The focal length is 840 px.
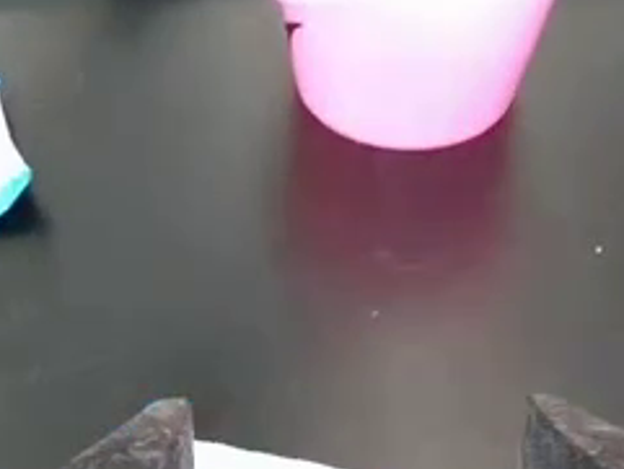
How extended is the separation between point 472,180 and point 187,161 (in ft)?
0.440

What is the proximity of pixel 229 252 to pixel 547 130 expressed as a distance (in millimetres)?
167

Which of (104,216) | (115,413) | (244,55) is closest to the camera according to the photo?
(115,413)

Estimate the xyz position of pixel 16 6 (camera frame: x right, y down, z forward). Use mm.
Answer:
(-173, -132, 495)

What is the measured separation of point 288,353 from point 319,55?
13.5 centimetres

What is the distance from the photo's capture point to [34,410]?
0.316m

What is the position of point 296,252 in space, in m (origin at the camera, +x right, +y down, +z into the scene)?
(-0.007, 0.008, 0.366)

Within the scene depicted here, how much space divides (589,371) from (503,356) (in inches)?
1.28

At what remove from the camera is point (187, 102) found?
43.5cm

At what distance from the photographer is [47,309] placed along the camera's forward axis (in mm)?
347

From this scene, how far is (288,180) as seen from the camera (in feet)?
1.301

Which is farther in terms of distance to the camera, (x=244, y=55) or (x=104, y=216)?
(x=244, y=55)

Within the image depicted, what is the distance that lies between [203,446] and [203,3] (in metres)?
0.287

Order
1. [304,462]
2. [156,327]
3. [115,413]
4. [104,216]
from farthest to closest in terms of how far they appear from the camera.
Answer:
[104,216] > [156,327] > [115,413] > [304,462]

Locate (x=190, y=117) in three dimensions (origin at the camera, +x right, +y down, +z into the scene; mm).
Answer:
(-62, -58, 426)

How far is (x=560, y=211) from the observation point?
38.1 cm

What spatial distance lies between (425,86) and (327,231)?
0.075 meters

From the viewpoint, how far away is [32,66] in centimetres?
45.7

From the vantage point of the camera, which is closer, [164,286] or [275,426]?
[275,426]

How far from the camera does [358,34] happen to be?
1.160 feet

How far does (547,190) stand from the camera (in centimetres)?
38.9

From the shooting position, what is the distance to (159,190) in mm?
393

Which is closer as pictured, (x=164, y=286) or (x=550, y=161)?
(x=164, y=286)
